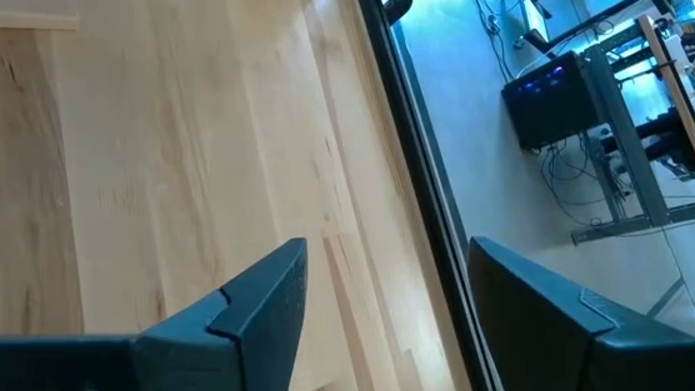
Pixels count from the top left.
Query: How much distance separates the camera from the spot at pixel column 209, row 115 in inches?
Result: About 13 inches
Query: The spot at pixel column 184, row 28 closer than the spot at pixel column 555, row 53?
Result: Yes
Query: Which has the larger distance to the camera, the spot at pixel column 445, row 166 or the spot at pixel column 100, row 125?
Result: The spot at pixel column 445, row 166
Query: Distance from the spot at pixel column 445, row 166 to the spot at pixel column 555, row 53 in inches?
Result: About 79 inches
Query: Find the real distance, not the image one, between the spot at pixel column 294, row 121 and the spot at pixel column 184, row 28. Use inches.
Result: About 5 inches
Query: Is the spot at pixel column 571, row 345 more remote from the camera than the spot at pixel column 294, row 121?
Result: No
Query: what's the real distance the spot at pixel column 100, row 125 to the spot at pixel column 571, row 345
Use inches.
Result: About 12 inches
